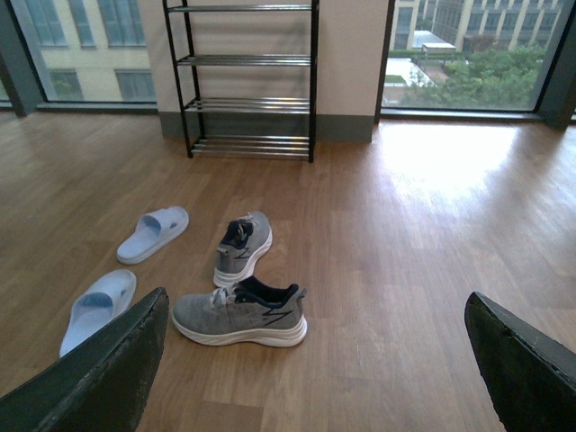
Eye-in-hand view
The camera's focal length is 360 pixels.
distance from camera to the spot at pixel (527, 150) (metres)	1.47
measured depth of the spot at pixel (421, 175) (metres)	1.28
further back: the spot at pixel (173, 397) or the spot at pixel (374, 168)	spot at pixel (374, 168)
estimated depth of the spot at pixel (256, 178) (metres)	1.29
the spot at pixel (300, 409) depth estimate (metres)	0.59
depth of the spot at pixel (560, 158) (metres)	1.39
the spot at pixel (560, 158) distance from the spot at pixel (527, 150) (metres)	0.12
